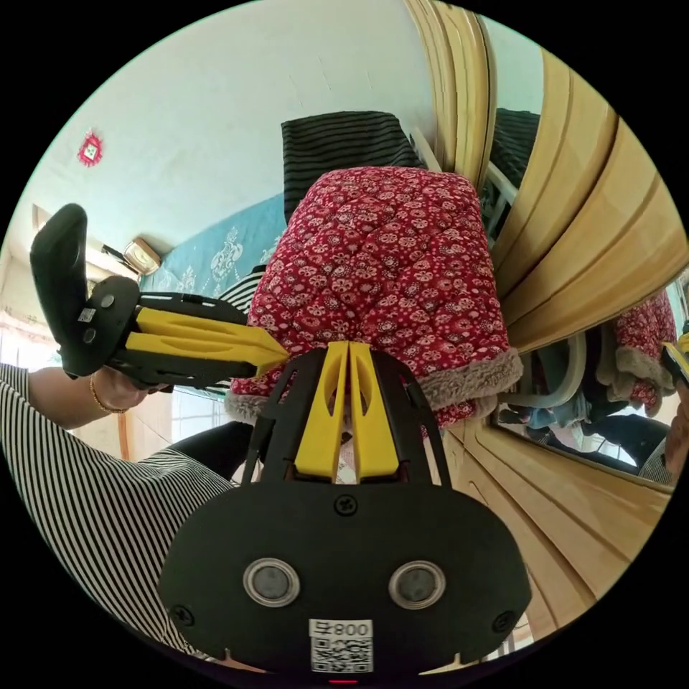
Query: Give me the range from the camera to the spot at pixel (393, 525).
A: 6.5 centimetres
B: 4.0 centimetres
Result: B
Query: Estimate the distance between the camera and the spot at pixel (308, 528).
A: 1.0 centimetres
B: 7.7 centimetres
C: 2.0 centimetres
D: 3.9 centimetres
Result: D
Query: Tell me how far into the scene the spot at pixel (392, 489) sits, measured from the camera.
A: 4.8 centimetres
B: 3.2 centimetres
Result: A
